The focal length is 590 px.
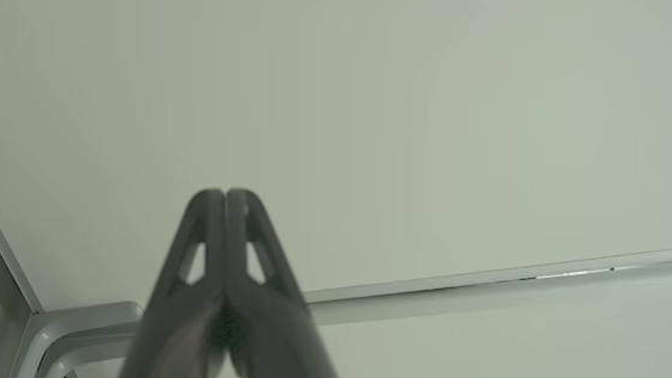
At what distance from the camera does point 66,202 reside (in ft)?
2.562

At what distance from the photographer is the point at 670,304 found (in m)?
0.981

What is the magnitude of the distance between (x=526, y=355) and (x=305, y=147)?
54.9 centimetres

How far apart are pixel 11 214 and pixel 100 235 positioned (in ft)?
0.433

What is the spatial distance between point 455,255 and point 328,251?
7.49 inches

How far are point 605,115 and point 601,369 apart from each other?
0.491 metres

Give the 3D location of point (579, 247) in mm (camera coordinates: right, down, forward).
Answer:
(351, 84, 920)

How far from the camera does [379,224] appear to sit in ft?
2.830

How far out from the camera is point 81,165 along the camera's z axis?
74.9 cm

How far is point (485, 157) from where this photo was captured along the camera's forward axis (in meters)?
0.813

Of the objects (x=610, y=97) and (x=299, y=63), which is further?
(x=610, y=97)

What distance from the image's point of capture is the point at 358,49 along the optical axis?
2.305 ft

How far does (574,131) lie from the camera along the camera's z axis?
2.632ft

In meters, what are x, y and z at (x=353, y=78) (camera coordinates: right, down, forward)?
(0.020, -0.137, 0.724)

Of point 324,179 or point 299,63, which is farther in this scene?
point 324,179

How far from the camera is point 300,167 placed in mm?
791

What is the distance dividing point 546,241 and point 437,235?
15.9cm

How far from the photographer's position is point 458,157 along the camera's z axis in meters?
0.809

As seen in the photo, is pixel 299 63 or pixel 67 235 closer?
pixel 299 63

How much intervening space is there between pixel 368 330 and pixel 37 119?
608 millimetres

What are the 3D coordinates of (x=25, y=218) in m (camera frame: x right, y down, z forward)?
(-0.449, 0.044, 0.791)
